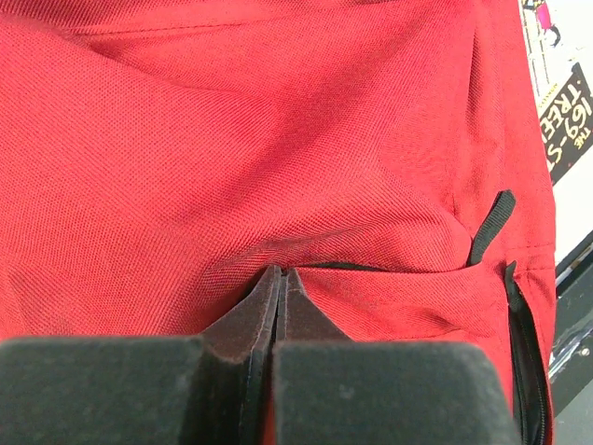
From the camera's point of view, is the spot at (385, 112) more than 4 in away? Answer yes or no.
Yes
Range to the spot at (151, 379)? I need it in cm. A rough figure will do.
3 cm
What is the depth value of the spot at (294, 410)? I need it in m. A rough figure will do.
0.03 m
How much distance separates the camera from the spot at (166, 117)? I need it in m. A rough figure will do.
0.15 m
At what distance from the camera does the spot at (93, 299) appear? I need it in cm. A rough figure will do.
14 cm
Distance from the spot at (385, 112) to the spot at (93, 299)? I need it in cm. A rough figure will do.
15 cm
